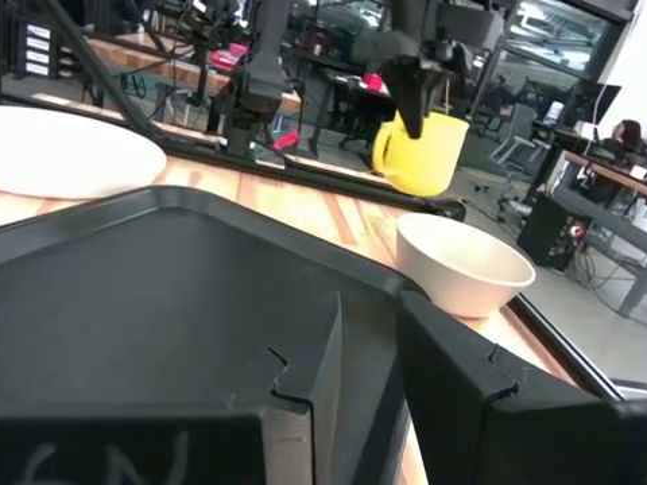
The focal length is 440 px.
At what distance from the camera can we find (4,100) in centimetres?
66.0

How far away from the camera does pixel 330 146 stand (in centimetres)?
455.4

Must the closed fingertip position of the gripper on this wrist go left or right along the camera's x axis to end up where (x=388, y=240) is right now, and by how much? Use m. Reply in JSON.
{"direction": "right", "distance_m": 0.083}

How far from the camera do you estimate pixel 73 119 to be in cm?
61.0

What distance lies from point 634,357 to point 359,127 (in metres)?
3.043

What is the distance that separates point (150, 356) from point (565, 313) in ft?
9.807

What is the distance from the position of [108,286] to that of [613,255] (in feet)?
12.374

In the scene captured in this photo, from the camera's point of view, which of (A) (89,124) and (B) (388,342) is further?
(A) (89,124)

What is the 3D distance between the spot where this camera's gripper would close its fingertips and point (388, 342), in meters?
0.304

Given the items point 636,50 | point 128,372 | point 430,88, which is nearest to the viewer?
point 128,372

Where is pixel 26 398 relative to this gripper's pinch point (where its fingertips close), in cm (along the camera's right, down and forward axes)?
(-18.2, 7.1, 14.2)

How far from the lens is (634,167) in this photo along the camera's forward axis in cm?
329.3

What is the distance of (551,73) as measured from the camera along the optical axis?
14.617 ft

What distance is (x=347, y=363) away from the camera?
0.357m

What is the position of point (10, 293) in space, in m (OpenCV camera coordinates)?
(-0.229, 0.037, 0.324)

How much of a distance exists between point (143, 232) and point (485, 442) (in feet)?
1.476

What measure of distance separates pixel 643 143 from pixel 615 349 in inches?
72.01

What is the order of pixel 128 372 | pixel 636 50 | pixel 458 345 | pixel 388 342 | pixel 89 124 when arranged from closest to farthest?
pixel 458 345, pixel 128 372, pixel 388 342, pixel 89 124, pixel 636 50

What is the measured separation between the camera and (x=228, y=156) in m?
0.725

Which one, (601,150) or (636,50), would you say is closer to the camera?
(601,150)

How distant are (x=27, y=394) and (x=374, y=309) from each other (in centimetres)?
29.2

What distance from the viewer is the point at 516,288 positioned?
45.7cm

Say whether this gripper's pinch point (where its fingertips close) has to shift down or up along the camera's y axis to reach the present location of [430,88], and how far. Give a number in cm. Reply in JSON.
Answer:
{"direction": "up", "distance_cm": 18.2}

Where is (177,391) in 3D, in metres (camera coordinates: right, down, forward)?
(-0.094, 0.096, 0.285)

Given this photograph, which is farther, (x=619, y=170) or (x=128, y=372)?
(x=619, y=170)

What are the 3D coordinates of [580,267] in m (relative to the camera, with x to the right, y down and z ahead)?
(2.079, 0.201, 3.467)

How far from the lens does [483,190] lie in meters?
4.651
